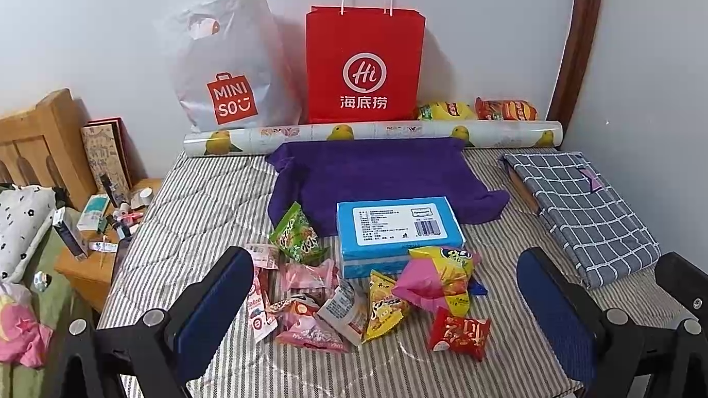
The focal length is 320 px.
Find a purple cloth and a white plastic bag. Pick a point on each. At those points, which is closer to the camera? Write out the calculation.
Purple cloth: at (371, 175), depth ≈ 57.4 cm
White plastic bag: at (227, 64), depth ≈ 51.0 cm
Comparison: 51.0 < 57.4
Closer to the camera: white plastic bag
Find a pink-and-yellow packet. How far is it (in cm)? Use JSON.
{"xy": [435, 278], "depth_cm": 32.5}
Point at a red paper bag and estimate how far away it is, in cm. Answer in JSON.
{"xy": [366, 64], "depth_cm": 59.5}
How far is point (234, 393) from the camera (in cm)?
23.2
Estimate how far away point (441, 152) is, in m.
0.626
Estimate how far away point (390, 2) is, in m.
0.642
